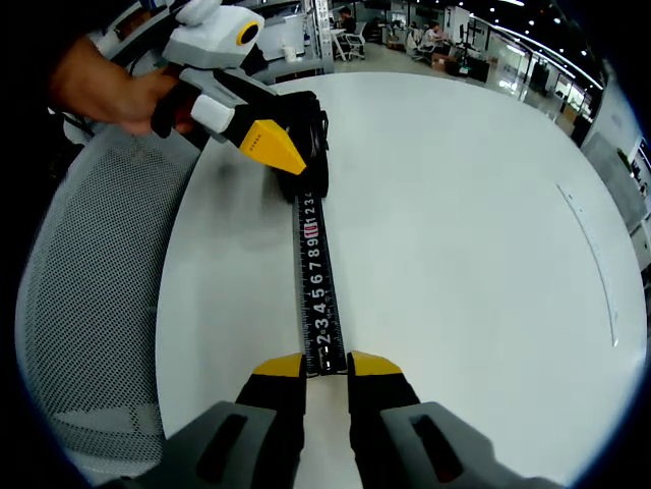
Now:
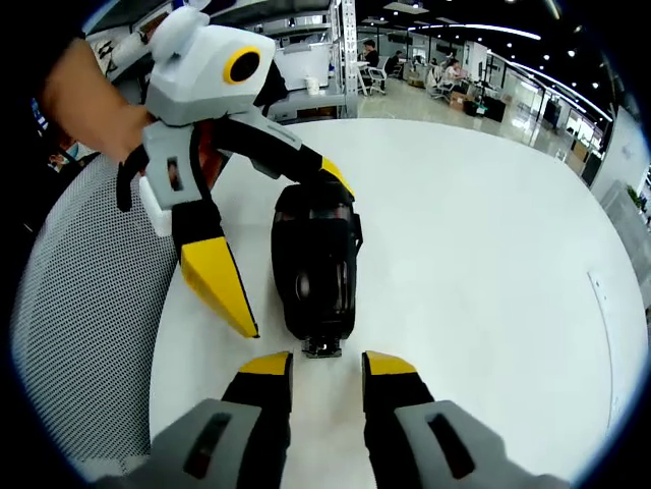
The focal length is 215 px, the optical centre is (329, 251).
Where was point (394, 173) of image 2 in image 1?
[362, 107]
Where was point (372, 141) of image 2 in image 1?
[344, 88]
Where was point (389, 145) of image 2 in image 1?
[358, 89]
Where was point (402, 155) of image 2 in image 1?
[370, 95]
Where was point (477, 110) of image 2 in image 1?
[460, 70]
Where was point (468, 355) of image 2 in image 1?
[434, 216]
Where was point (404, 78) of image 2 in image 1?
[383, 42]
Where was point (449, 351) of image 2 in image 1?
[415, 212]
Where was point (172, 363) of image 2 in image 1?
[182, 259]
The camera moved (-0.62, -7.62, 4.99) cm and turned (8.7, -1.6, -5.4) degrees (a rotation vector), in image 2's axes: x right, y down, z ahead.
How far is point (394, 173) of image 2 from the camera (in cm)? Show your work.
Same point in image 1: (362, 107)
Lens distortion: too large to triangulate
Estimated depth ≈ 26.7 cm
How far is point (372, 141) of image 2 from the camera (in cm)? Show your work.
Same point in image 1: (344, 88)
Lens distortion: too large to triangulate
Estimated depth ≈ 33.4 cm
